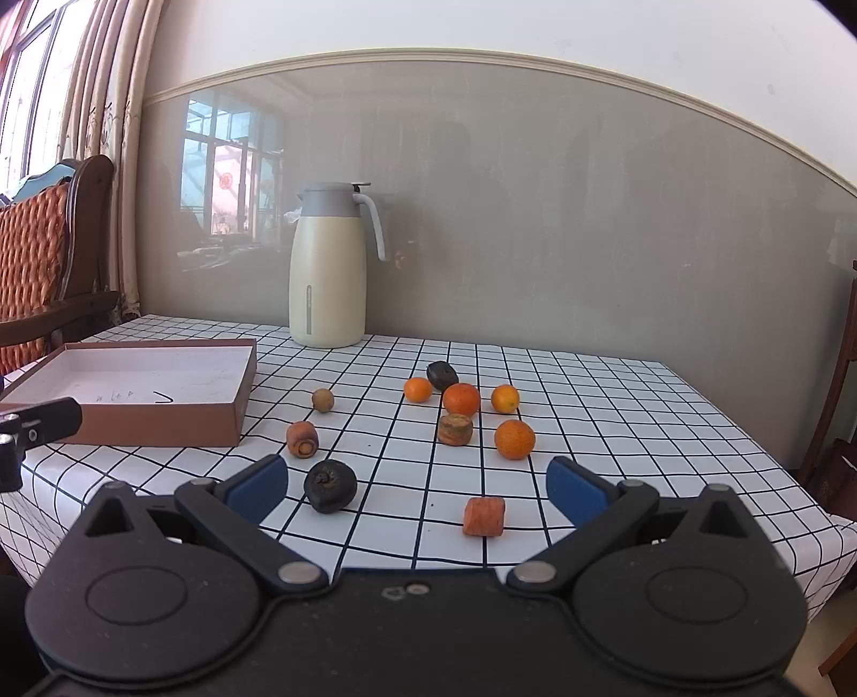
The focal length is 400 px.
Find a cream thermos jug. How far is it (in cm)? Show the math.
Position in the image: (328, 267)
Endpoints: (290, 261), (366, 267)
Size in pixels = √((366 − 290)² + (267 − 261)²) = 76 px
Real size ≈ 12.6 cm
Depth = focal length × real size / size in pixels = 400 × 12.6 / 76 = 66.3 cm
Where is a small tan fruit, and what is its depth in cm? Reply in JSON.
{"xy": [323, 400], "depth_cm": 43.2}
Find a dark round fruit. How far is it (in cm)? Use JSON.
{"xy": [331, 486], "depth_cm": 28.4}
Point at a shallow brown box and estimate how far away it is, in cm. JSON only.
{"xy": [161, 429], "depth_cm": 32.5}
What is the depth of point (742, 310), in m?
0.653
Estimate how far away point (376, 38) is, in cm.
60.0
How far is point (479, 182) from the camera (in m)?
0.665
